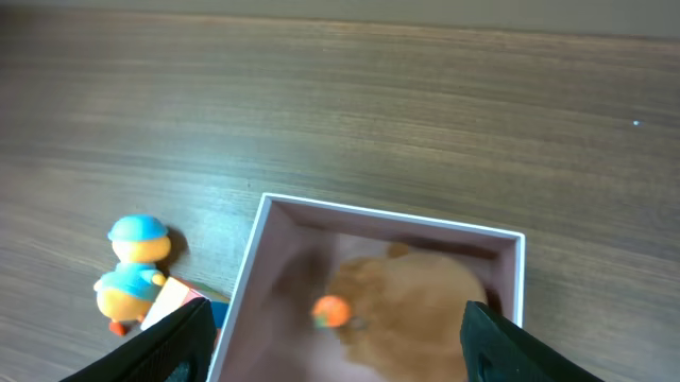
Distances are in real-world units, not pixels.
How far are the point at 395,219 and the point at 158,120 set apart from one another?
1.164 feet

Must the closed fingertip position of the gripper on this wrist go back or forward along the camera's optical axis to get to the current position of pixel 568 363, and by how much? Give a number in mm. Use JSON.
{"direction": "back", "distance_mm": 33}

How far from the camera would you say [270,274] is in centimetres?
29.4

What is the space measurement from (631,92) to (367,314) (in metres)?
0.345

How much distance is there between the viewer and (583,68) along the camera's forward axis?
0.363 metres

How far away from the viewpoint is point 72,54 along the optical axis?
0.528 metres

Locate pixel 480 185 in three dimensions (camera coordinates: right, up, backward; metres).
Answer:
(0.142, 0.005, -0.338)

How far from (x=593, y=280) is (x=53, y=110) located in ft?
2.243

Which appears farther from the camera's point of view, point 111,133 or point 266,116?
point 111,133

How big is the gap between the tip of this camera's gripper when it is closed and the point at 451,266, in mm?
178

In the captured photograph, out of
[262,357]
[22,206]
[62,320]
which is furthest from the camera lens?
[22,206]

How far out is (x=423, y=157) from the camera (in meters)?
0.360

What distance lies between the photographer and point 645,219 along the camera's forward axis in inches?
11.82

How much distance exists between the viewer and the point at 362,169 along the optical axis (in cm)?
36.8

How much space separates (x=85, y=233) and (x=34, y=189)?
11.7 cm

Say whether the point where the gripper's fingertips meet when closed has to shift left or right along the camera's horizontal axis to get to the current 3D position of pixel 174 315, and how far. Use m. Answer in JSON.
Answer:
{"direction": "left", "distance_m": 0.037}

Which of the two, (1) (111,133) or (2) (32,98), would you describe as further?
(2) (32,98)

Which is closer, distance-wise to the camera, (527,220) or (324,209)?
(324,209)

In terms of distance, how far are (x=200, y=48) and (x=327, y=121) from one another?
0.764 feet

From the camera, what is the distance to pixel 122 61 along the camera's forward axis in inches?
19.76

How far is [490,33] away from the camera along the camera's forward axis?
1.314 feet

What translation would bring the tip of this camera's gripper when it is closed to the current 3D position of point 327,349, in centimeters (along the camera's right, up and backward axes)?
(-0.8, -10.9, -21.4)

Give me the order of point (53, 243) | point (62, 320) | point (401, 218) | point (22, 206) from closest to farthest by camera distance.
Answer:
point (401, 218)
point (62, 320)
point (53, 243)
point (22, 206)

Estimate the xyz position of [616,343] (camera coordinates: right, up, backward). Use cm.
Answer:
(22.3, -12.2, -27.2)

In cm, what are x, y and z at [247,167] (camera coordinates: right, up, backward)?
(-10.3, 2.6, -39.5)

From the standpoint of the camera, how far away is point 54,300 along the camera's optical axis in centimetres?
37.7

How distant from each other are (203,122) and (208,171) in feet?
0.233
